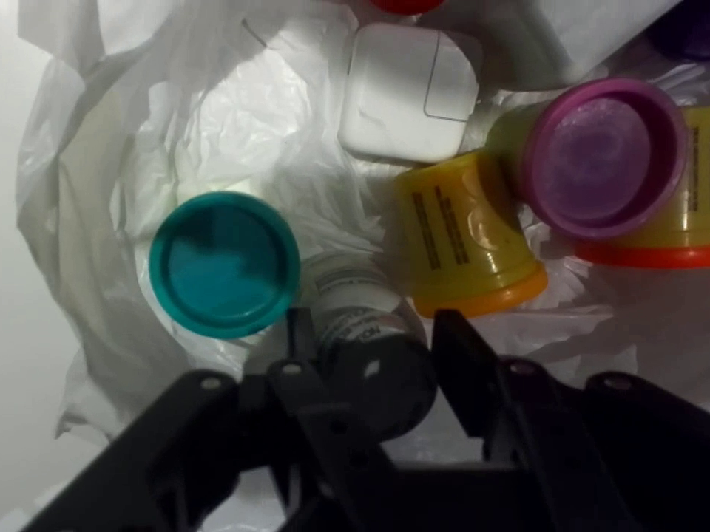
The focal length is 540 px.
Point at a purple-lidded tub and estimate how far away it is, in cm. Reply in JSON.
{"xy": [608, 158], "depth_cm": 17.7}
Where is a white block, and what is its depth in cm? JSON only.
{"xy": [407, 92], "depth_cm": 18.9}
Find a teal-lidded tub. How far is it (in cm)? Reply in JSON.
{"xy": [223, 264], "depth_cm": 18.5}
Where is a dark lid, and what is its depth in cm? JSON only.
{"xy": [381, 390], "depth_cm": 15.6}
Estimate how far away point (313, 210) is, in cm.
22.5
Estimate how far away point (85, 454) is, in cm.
27.2
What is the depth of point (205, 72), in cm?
20.7
